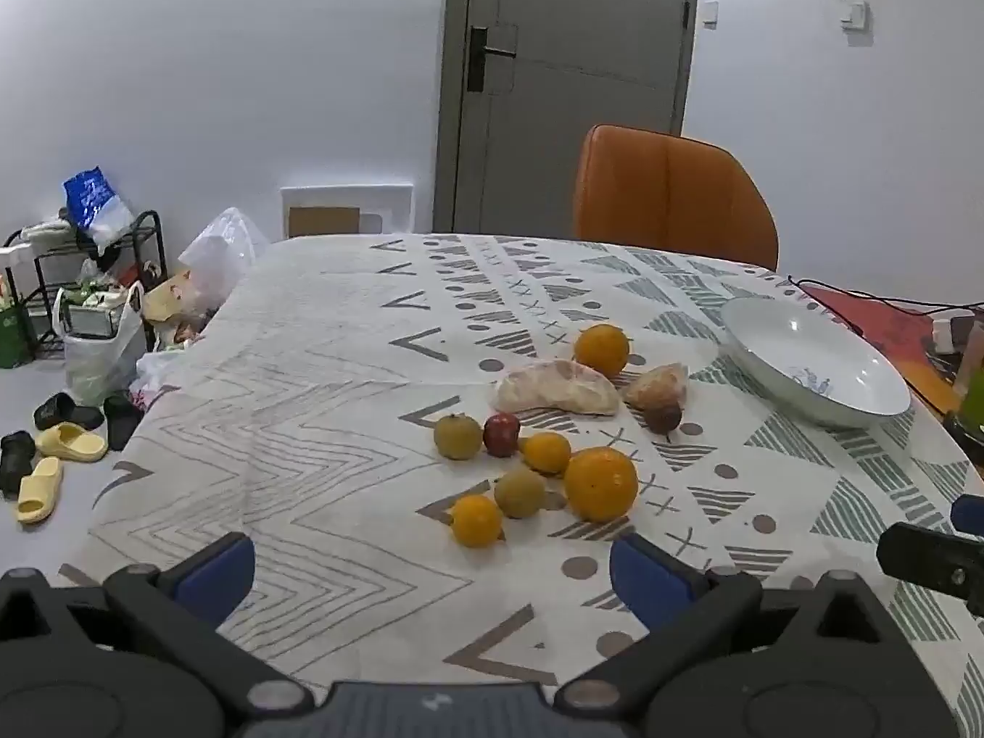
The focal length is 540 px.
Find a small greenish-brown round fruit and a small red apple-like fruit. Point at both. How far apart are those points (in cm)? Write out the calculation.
Small greenish-brown round fruit: at (455, 433), depth ≈ 30.9 cm
Small red apple-like fruit: at (503, 427), depth ≈ 31.5 cm
Gap in the image plane ≈ 2.9 cm
Depth gap = 31.5 − 30.9 = 0.6 cm
Straight-line distance = √(gap in the image plane² + depth gap²) = √(2.9² + 0.6²) = 3.0 cm
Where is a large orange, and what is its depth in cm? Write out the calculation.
Position in the image: (600, 476)
Edges: (594, 448), (608, 521)
Size in the image = √((608 − 594)² + (521 − 448)²) = 74 px
Real size ≈ 4.0 cm
Distance = focal length × real size ÷ size in the image = 540 × 4.0 ÷ 74 = 29.2 cm
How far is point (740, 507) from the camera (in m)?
0.289
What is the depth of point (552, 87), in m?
1.602
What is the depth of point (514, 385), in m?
0.363
